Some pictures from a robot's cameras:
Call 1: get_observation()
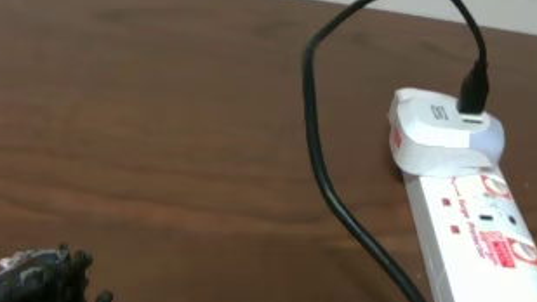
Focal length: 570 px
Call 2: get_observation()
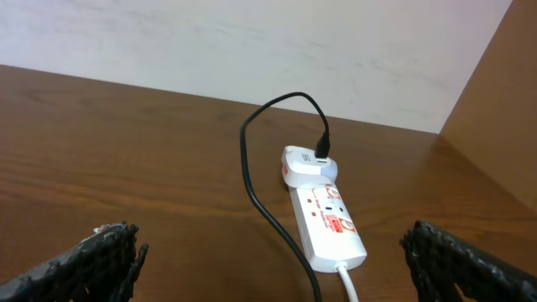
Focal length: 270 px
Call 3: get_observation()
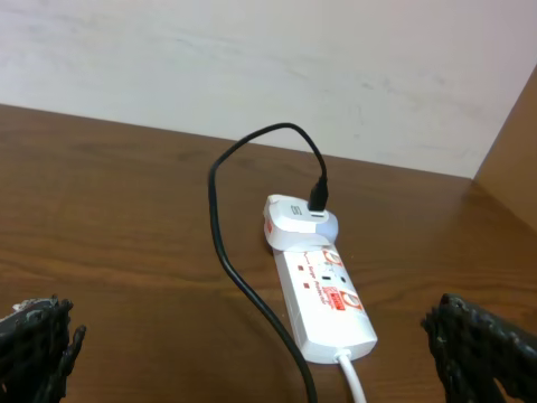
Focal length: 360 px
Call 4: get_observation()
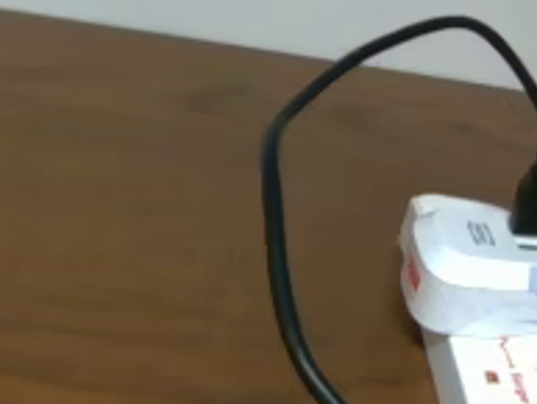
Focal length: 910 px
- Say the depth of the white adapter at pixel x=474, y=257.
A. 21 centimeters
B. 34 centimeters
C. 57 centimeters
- B.
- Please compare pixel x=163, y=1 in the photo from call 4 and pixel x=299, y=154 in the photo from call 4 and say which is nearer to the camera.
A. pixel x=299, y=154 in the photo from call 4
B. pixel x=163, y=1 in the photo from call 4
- A.
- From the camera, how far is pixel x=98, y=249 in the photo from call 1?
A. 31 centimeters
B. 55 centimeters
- A.
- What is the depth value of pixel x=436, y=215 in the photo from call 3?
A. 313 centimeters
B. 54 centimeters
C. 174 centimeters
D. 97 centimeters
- B.
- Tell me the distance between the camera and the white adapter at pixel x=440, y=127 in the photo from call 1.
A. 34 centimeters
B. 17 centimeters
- A.
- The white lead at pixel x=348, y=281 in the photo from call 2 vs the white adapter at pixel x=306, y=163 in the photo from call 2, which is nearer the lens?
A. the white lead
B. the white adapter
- A.
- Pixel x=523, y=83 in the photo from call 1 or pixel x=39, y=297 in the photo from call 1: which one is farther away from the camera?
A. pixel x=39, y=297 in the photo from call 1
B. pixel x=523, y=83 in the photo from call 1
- B.
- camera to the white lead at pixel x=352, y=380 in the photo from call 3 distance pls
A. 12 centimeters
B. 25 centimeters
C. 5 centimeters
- B.
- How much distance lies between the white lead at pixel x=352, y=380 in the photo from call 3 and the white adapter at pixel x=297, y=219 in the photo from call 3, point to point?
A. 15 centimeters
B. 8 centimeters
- A.
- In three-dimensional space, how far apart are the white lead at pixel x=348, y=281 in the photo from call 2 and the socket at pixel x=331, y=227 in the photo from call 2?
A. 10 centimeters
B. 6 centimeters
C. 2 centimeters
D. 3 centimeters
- B.
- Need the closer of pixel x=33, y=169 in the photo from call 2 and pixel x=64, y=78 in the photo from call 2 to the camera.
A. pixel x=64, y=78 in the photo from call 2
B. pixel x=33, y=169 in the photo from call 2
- B.
